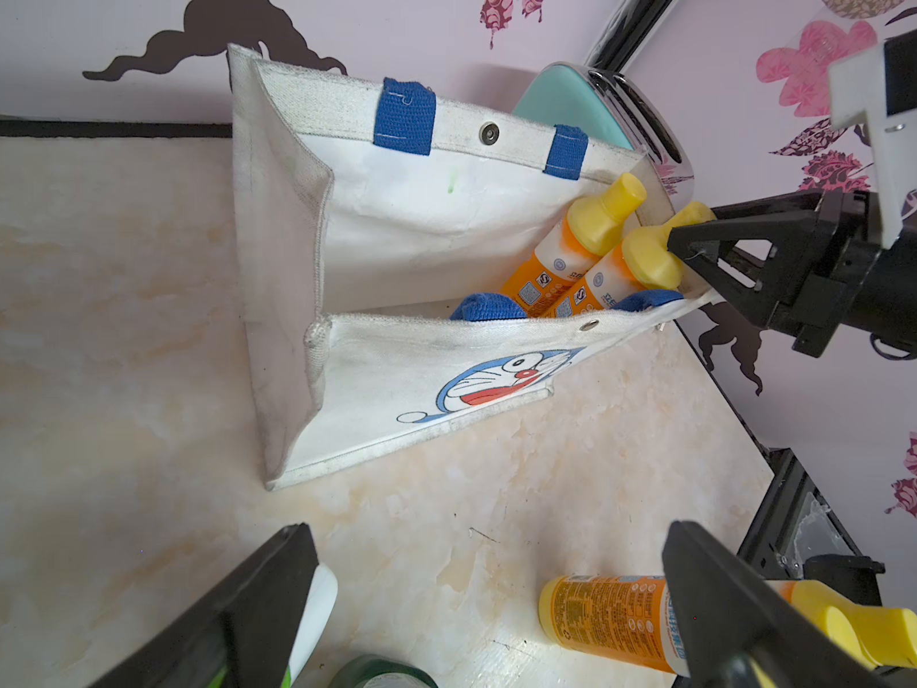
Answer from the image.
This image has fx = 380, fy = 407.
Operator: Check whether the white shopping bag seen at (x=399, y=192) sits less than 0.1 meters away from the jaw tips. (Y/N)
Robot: N.
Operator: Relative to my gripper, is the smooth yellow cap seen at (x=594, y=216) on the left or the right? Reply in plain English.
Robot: Relative to my fingers, the smooth yellow cap seen at (x=594, y=216) is on my right.
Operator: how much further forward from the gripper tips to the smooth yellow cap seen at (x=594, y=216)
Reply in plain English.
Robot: Moving straight along its axis, the tool tip reaches the level of the smooth yellow cap seen at (x=594, y=216) after 26.5 centimeters.
